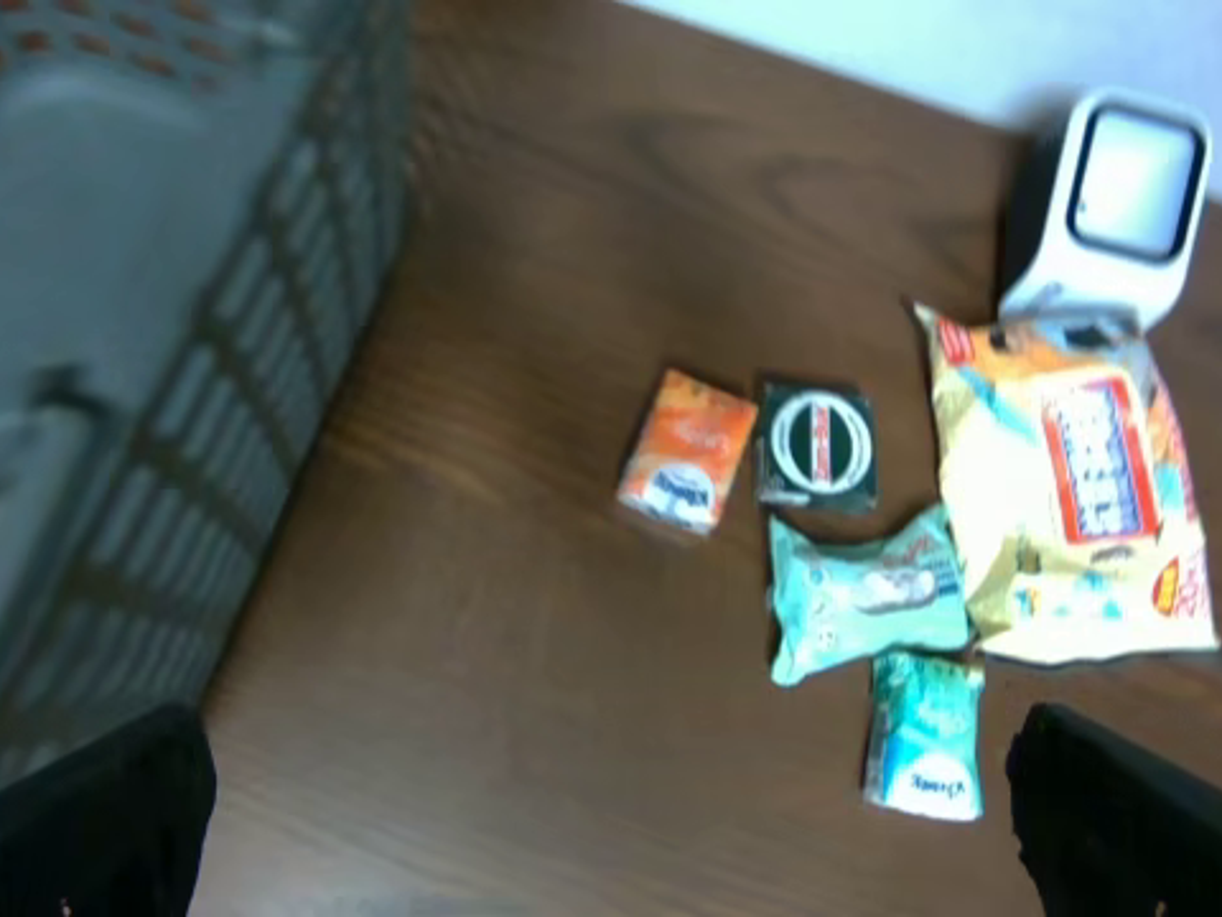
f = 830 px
The estimated length of the yellow snack bag @ [1065, 482] is 17.9 centimeters.
The basket is at a depth of 42.2 centimeters.
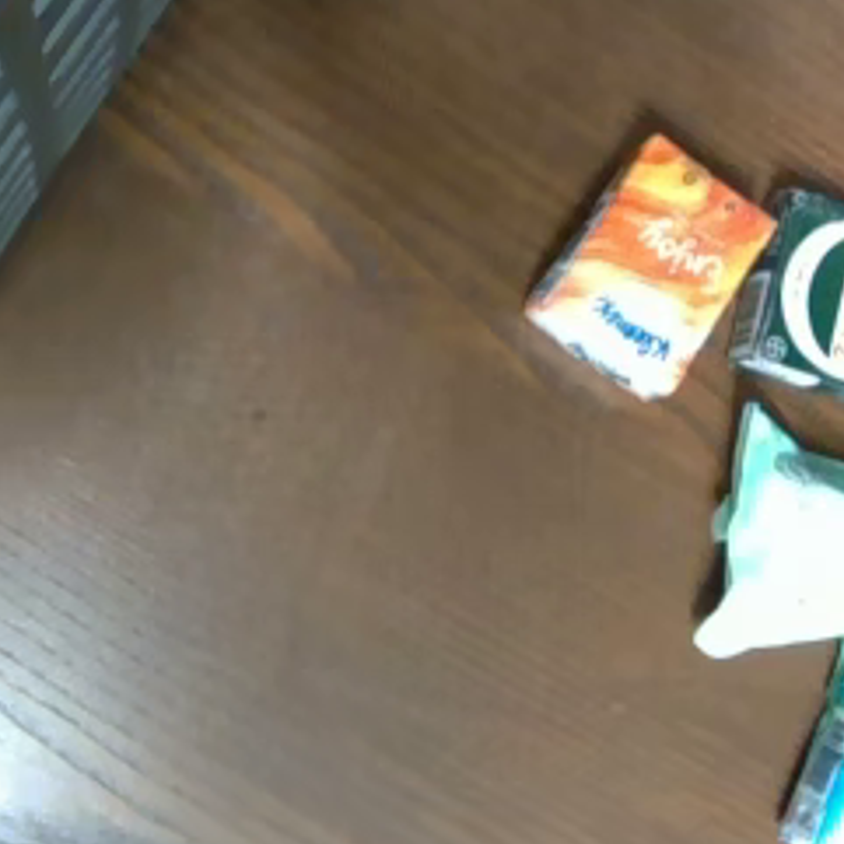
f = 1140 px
The estimated length of the packet @ [632, 295] is 7.4 centimeters.
The packet @ [632, 295] is at a depth of 36.8 centimeters.
